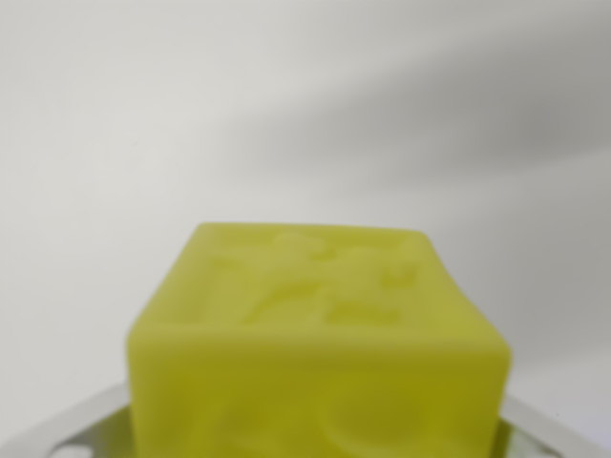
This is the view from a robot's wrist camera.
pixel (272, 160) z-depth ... 32.3cm
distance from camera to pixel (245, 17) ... 29.8cm
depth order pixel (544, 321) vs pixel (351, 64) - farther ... pixel (544, 321)
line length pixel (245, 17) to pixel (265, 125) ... 6.5cm
